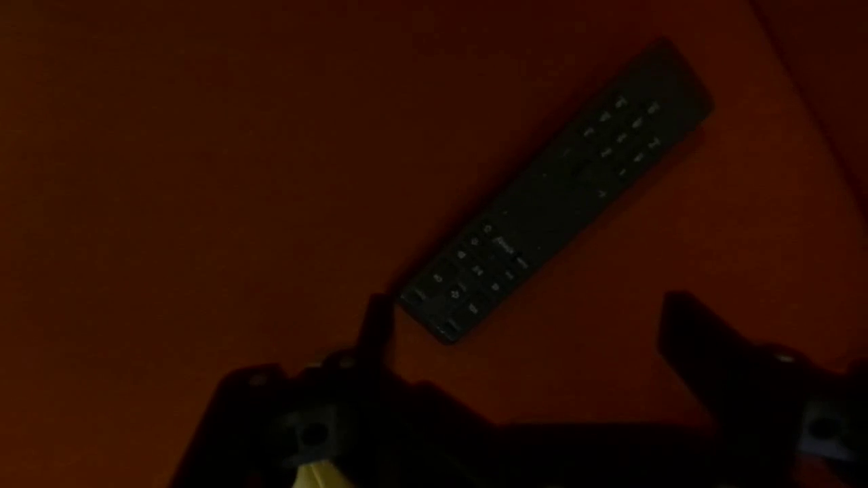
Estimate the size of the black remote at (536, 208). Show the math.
Physical span ≈ 18.4 cm
Edge pixels: (415, 319), (690, 70)
Apparent span = √((690 - 415)² + (319 - 70)²) = 371 px
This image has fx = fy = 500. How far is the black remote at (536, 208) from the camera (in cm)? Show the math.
Distance = focal length · physical span / apparent span = 500 · 18.4 / 371 = 24.8 cm
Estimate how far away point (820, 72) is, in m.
0.246
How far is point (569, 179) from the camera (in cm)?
25.2
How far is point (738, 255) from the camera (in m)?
0.283
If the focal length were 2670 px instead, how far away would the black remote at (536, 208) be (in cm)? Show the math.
Distance = focal length · physical span / apparent span = 2670 · 18.4 / 371 = 132.4 cm
